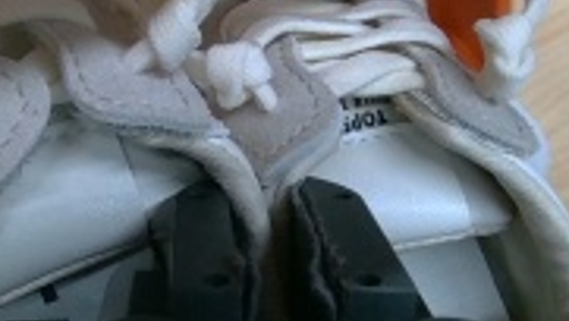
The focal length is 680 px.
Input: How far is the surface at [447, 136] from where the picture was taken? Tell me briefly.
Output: 0.119 m or so.
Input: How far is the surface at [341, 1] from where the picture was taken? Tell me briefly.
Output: 0.130 m or so.
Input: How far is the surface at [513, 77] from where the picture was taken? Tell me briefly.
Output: 0.120 m or so.
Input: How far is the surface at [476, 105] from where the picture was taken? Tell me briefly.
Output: 0.123 m or so.
